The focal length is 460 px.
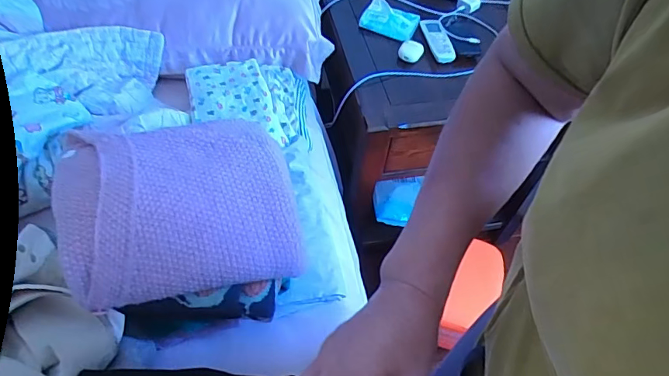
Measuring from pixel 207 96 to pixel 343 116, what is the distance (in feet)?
1.017

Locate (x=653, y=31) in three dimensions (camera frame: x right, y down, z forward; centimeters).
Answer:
(13.4, -6.6, 19.4)

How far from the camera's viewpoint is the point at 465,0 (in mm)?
1174

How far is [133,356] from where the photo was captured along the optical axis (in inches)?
23.08

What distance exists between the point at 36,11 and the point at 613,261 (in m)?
1.061

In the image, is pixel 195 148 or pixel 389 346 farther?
pixel 195 148

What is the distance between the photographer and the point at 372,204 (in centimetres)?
129.1

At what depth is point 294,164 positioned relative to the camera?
0.831 meters

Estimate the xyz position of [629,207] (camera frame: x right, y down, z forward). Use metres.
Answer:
(0.120, 0.008, 0.186)

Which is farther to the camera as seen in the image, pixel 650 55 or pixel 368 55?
pixel 368 55

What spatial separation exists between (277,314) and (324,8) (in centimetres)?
79.2

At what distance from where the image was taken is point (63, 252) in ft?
1.632

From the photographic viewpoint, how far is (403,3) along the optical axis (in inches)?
44.44

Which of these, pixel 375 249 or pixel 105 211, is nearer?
pixel 105 211

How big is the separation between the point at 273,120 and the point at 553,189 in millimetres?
668

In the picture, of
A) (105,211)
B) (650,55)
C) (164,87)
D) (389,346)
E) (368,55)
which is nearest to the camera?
(650,55)

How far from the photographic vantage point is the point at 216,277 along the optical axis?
562 mm

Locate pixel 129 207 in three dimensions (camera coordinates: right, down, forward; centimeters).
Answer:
(-23.4, 2.3, 52.4)

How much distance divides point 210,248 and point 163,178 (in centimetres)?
10.5

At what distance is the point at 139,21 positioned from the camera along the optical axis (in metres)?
0.930

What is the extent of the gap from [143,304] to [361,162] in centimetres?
71.8

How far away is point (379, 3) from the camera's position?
3.637ft

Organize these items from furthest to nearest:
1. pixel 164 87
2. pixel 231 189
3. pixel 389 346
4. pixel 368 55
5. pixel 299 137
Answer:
pixel 368 55 → pixel 164 87 → pixel 299 137 → pixel 231 189 → pixel 389 346
